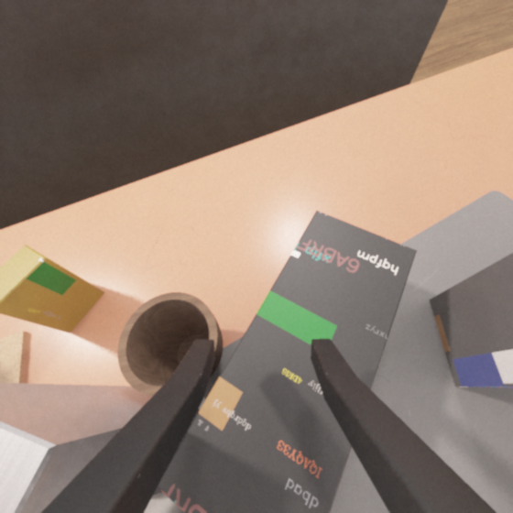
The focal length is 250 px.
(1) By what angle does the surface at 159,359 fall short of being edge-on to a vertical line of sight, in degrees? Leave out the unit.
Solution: 11
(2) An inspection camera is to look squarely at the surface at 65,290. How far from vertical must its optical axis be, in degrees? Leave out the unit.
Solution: 90
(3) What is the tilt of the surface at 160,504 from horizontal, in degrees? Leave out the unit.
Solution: 90
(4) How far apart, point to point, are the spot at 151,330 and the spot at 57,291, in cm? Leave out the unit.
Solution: 7.7
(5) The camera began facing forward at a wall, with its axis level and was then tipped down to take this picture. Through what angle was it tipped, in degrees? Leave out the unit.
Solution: 62
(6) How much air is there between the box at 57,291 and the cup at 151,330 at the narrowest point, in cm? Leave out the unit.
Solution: 7.1
